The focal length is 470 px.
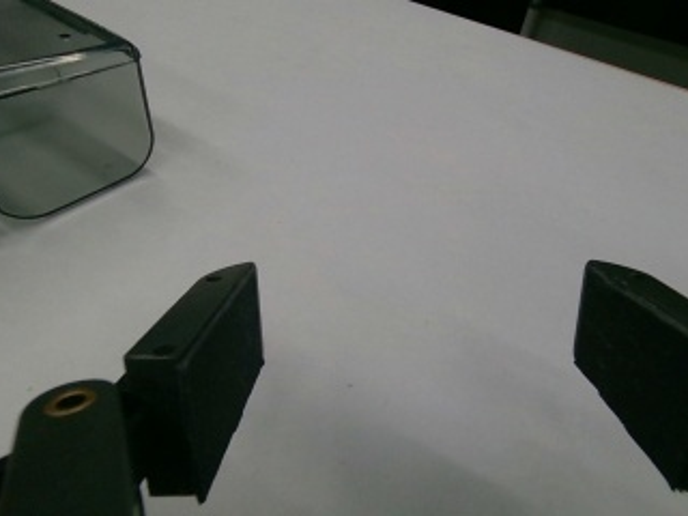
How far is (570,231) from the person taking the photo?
19.7 centimetres

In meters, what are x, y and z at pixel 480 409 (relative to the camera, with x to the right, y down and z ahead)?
(0.040, 0.044, 0.133)

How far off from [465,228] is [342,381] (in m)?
0.089

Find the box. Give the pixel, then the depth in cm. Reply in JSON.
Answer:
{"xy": [24, 130], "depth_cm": 15.5}

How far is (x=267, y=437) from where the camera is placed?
0.124m

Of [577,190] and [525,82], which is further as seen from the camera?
[525,82]

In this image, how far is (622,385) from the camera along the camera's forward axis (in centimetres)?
8.0

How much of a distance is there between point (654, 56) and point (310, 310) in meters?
1.699

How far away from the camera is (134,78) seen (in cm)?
17.8

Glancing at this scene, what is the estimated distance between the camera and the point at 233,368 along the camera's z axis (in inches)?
3.21

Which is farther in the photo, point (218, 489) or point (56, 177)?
point (56, 177)

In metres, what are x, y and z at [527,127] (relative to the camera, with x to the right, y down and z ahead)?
(0.106, -0.075, 0.261)

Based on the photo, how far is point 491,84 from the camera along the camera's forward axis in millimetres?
300

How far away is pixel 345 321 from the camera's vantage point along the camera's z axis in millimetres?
153

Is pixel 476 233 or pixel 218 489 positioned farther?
pixel 476 233

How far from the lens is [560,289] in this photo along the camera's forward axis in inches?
6.70

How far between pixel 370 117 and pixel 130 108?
0.120m
